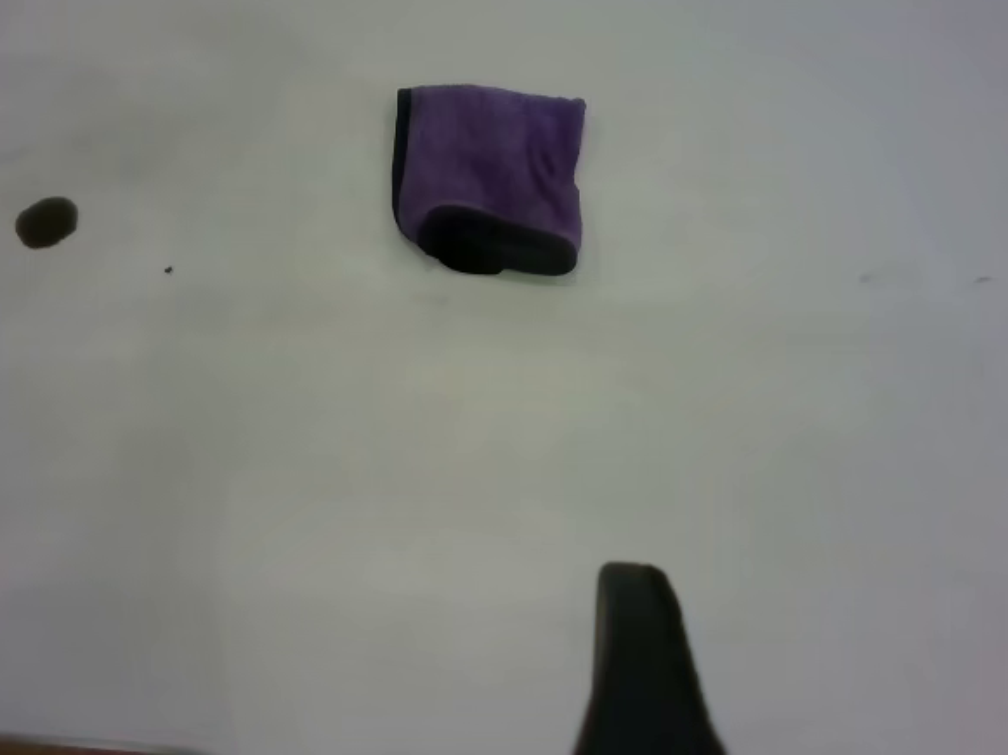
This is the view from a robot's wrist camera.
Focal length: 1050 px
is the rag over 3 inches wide yes
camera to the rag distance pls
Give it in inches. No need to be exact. 23 inches
